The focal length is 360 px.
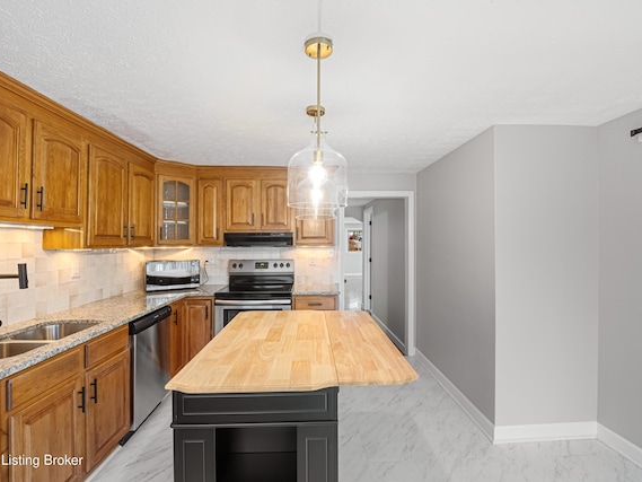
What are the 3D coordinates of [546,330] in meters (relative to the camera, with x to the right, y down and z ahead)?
(1.65, 0.65, 2.63)

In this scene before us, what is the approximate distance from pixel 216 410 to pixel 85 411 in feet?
3.86

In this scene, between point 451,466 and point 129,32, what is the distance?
2992 millimetres

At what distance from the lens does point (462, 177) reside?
3179 mm

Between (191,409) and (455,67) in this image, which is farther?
(455,67)

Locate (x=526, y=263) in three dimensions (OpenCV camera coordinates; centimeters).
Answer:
(150, 17, 262)

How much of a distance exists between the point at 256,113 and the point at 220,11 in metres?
1.05

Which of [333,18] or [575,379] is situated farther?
[575,379]

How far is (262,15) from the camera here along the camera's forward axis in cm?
137

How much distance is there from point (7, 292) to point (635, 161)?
13.3 ft

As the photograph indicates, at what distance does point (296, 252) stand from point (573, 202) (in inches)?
110

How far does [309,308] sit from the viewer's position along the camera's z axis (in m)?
3.74

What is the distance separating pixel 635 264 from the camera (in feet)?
7.72

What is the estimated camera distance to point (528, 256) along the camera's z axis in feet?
8.62

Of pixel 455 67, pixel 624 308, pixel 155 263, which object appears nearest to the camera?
pixel 455 67

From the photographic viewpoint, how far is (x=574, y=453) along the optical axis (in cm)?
249

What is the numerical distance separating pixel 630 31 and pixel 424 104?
98 cm

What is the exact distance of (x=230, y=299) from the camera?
143 inches

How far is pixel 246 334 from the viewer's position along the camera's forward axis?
2.05m

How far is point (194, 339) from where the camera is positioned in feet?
11.7

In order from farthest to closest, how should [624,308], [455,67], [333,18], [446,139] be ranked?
[446,139] → [624,308] → [455,67] → [333,18]

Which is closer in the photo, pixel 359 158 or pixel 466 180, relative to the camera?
pixel 466 180

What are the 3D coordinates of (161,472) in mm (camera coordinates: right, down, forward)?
(-1001, 1455, 2233)
